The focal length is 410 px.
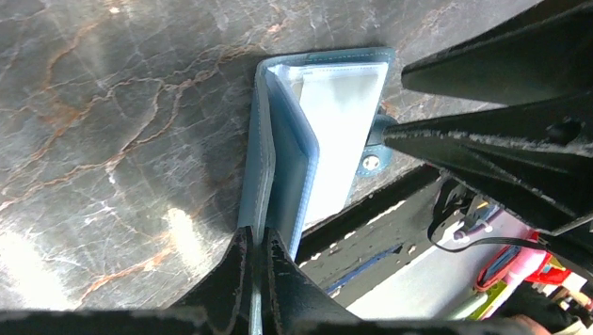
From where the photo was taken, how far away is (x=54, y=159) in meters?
0.137

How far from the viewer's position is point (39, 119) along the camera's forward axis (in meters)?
0.127

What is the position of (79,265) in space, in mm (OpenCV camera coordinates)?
(-95, 43, 169)

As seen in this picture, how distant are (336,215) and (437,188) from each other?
0.124 meters

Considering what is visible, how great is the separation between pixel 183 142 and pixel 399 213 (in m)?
0.231

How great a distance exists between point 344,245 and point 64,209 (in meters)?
0.217

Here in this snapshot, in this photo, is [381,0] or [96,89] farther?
[381,0]

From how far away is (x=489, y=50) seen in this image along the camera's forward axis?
0.550 ft

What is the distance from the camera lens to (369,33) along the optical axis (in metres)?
0.206

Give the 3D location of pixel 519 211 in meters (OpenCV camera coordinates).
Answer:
(0.092, 0.018, 0.175)

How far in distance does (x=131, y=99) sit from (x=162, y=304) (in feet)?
0.417

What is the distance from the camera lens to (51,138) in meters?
0.133

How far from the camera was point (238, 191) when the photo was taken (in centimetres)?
20.8

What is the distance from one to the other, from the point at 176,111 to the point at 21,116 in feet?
0.178

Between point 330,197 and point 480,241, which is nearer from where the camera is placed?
point 330,197

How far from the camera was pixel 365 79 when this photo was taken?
0.206 metres

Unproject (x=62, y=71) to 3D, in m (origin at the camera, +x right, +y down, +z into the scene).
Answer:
(-0.074, -0.030, 0.125)

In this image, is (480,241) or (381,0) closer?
(381,0)

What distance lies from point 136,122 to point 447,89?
5.50 inches

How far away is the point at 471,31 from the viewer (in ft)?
0.868

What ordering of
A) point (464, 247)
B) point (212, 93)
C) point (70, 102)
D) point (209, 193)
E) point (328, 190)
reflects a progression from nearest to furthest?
point (70, 102)
point (212, 93)
point (209, 193)
point (328, 190)
point (464, 247)

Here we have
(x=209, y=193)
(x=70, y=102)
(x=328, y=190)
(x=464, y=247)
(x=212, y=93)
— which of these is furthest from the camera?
(x=464, y=247)

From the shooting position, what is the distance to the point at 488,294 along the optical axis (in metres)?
0.743
